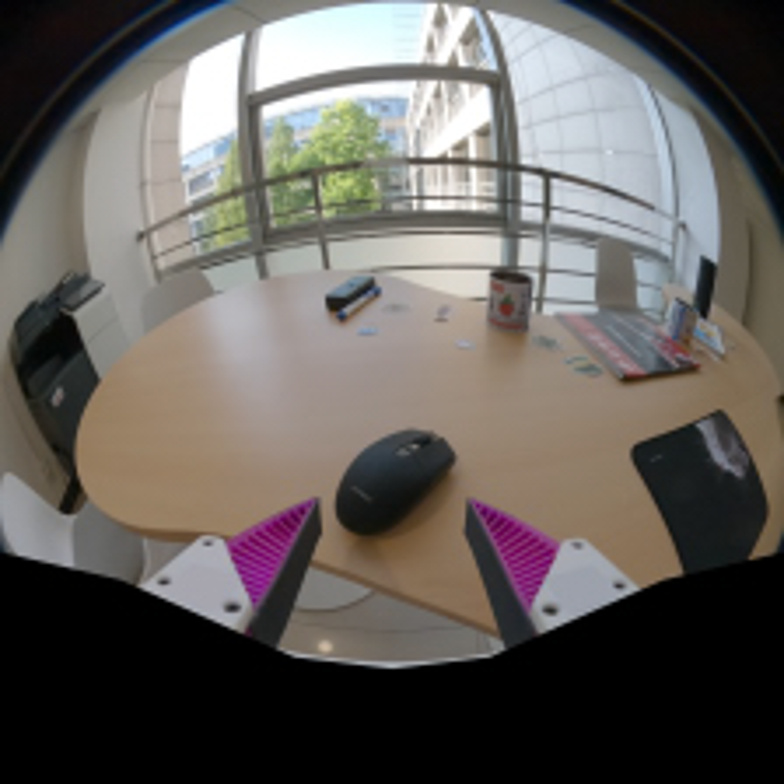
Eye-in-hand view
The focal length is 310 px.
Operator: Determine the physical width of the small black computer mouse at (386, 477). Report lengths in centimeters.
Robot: 5.6cm
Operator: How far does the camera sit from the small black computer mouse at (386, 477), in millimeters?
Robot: 213mm
